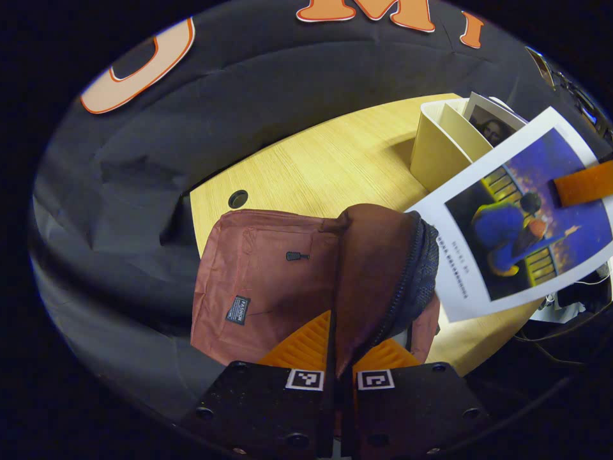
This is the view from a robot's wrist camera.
[INFO] the point at (357, 196) or the point at (354, 317) nearer camera: the point at (354, 317)
[INFO] the point at (305, 376) compared to the point at (340, 162), nearer: the point at (305, 376)
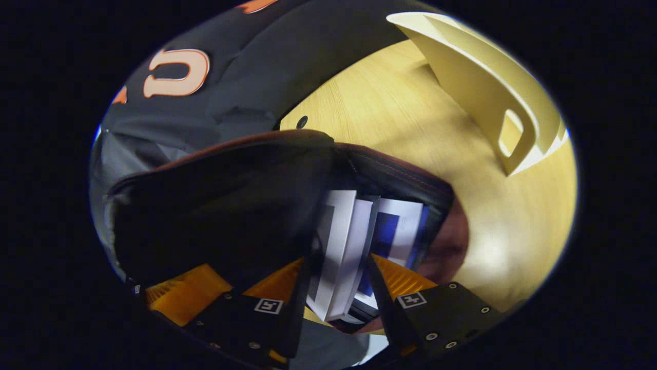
[INFO] the point at (385, 78) or the point at (305, 112) nearer camera: the point at (385, 78)
[INFO] the point at (421, 92) compared to the point at (238, 114), nearer: the point at (421, 92)
